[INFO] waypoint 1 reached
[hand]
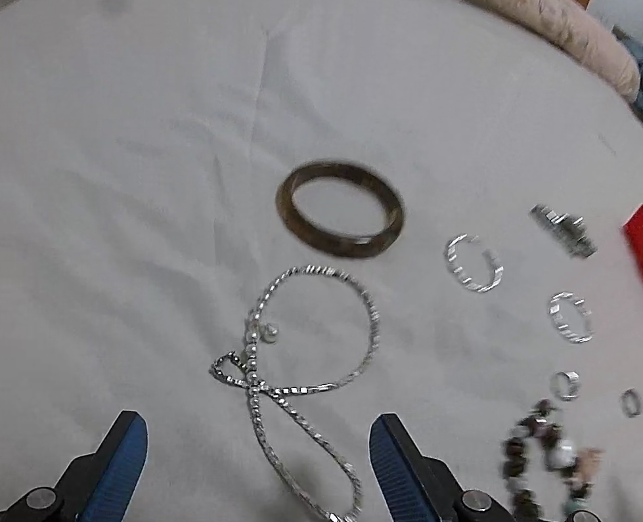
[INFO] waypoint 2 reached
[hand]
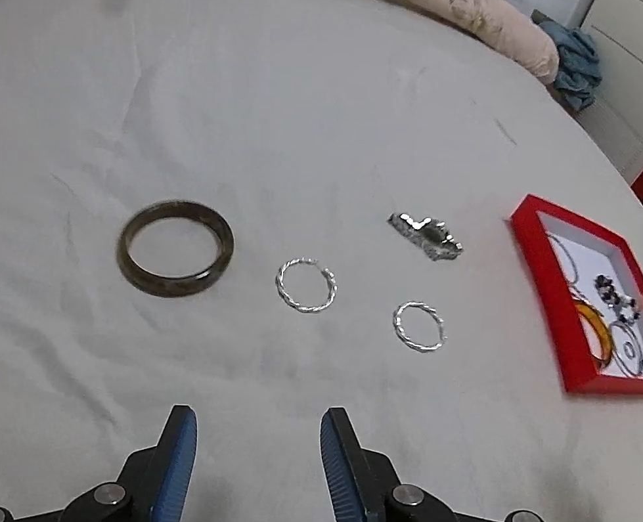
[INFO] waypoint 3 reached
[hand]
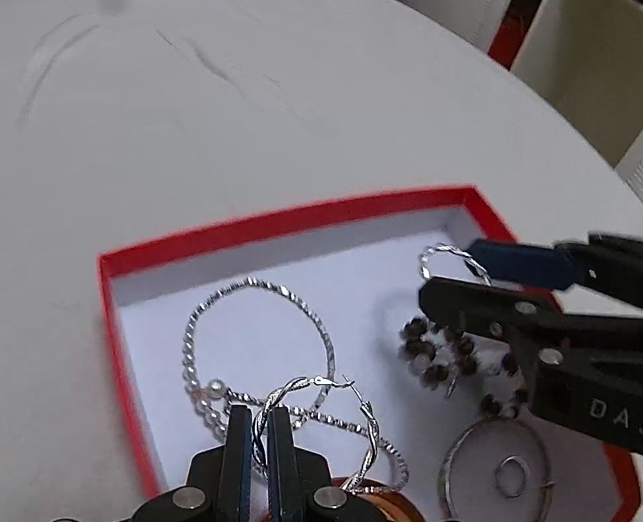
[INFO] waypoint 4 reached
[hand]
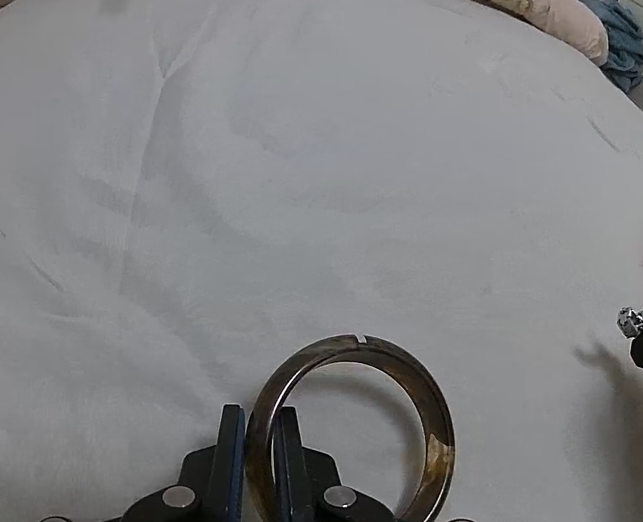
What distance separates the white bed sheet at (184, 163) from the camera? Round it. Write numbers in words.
twenty-three centimetres
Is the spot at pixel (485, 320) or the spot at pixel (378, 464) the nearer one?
the spot at pixel (378, 464)
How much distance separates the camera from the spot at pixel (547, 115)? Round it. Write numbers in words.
forty-three centimetres
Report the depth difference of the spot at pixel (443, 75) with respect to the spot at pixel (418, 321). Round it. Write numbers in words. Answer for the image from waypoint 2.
forty-two centimetres
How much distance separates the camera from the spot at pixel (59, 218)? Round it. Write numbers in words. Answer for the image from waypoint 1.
nineteen centimetres
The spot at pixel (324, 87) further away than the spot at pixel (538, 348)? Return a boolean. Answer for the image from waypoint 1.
true
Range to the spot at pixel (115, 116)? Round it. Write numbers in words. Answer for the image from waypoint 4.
twenty-six centimetres
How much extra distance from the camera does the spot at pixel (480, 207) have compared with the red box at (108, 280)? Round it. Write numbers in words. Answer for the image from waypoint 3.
eight centimetres
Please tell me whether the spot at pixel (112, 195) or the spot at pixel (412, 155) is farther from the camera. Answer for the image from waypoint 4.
the spot at pixel (412, 155)
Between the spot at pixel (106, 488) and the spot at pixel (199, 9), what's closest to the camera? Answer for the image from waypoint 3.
the spot at pixel (106, 488)
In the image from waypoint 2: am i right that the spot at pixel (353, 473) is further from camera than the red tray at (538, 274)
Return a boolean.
false
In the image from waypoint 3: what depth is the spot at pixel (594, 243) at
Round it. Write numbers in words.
seventeen centimetres
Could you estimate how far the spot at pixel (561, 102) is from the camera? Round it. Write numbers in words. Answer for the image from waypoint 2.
one hundred fifty-one centimetres
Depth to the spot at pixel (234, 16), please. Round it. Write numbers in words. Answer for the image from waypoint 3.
forty-five centimetres
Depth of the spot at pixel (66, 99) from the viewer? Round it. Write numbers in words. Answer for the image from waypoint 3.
twenty-seven centimetres
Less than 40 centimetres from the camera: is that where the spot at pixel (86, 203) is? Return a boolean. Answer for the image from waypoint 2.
true
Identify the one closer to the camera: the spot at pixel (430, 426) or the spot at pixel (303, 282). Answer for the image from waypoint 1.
the spot at pixel (430, 426)
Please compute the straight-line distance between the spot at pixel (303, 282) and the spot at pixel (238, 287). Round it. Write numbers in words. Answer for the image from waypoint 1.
three centimetres
